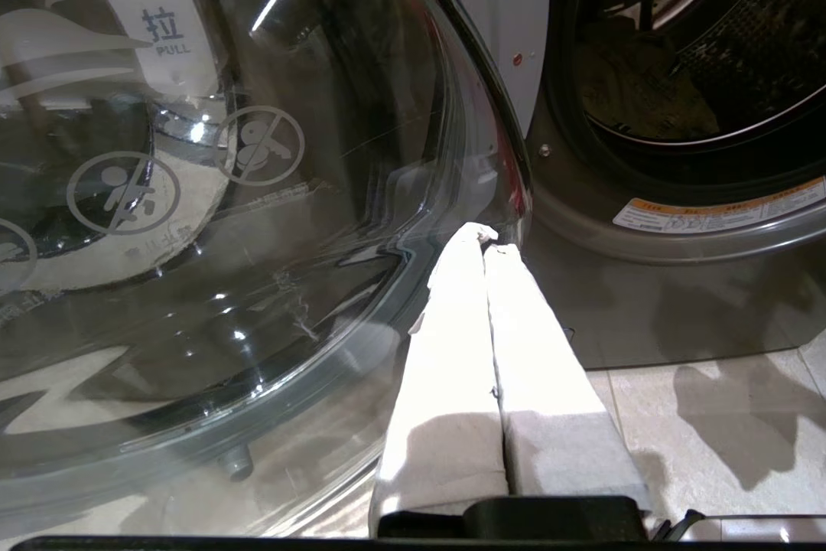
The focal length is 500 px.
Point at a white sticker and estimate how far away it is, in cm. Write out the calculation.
Position in the image: (648, 216)
Edges: (613, 221), (824, 197)
Size in the image = sqrt((824 - 613)^2 + (221 - 197)^2) = 212 px
Actual size ≈ 23.9 cm
Distance = focal length * actual size / size in the image = 500 * 23.9 / 212 = 56.4 cm
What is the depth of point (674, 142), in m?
0.595
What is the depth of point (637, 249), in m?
0.574
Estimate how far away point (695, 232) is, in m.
0.577
